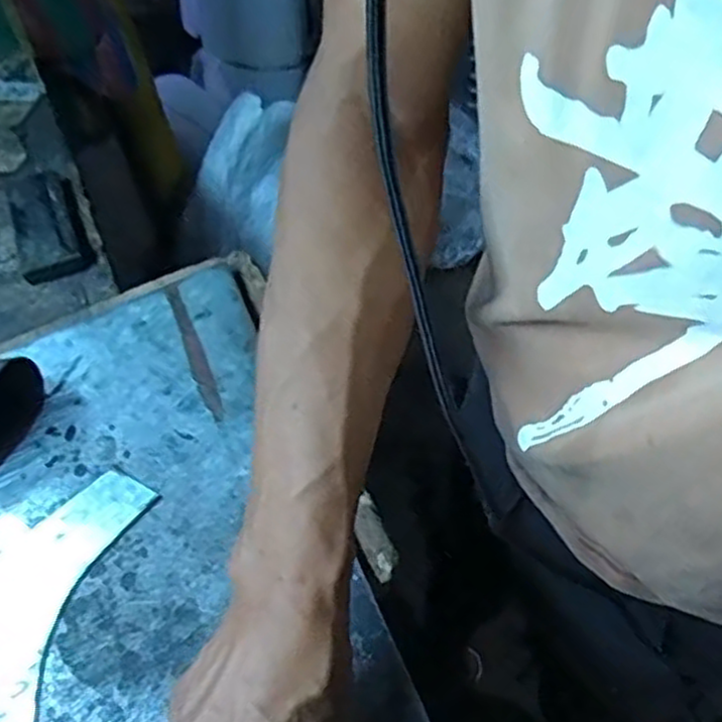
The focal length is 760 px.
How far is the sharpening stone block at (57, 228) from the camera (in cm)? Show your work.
Opposite edges: (37, 172), (61, 279)
Physical span ~ 10.1 cm
Span in the image = sqrt((61 - 37)**2 + (279 - 172)**2) = 110 px
Distance = focal length * physical span / span in the image = 760 * 10.1 / 110 = 69.8 cm
